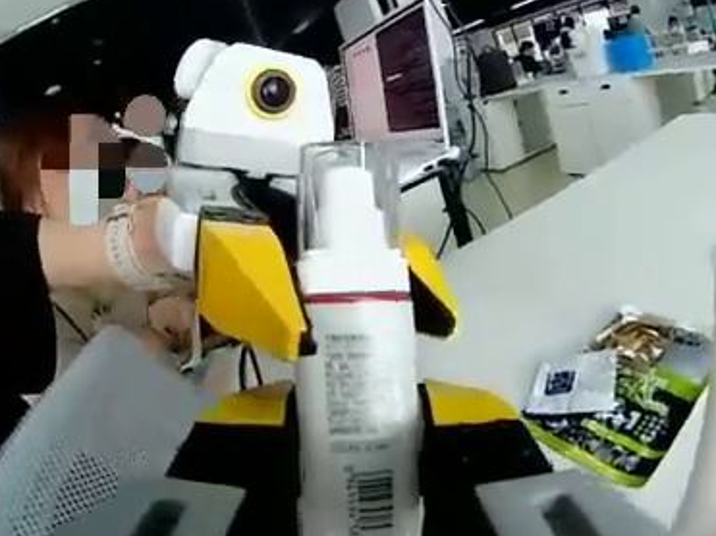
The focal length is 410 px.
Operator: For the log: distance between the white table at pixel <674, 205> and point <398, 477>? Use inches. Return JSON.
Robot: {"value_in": 21.7}
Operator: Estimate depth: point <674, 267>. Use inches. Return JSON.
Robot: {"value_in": 12.8}
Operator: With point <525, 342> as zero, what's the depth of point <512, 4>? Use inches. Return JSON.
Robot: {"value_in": 152.0}
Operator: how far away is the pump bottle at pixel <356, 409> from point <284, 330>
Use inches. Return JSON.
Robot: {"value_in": 1.1}
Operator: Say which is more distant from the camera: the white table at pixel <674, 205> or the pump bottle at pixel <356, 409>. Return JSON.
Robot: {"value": "white table"}
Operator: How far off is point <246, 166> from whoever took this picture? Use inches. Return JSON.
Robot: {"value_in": 7.2}
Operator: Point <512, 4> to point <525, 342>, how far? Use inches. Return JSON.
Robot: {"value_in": 216.3}
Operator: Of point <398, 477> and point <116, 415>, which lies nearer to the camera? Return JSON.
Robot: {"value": "point <398, 477>"}
